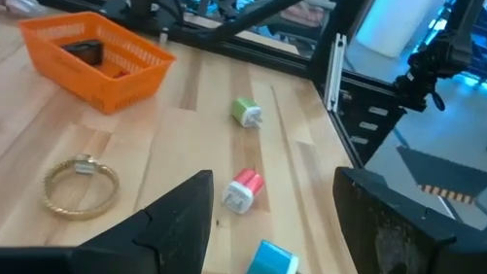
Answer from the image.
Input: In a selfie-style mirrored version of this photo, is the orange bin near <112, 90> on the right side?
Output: Yes
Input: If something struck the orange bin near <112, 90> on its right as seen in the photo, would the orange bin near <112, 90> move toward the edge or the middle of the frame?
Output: The edge
